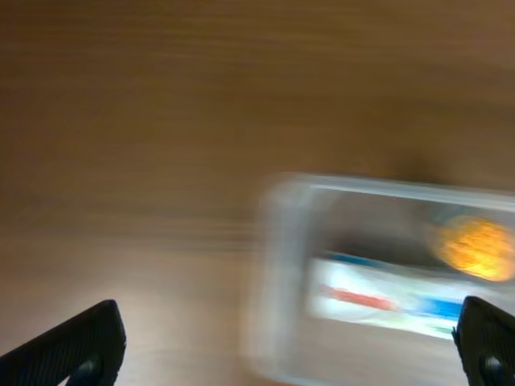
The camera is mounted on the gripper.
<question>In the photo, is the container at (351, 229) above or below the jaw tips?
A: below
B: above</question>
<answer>B</answer>
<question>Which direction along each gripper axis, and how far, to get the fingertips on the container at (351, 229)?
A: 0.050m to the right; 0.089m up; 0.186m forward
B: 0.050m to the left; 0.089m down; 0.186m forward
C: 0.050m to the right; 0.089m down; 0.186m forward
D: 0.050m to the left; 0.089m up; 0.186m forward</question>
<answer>C</answer>
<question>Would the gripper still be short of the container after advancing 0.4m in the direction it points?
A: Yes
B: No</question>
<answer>B</answer>
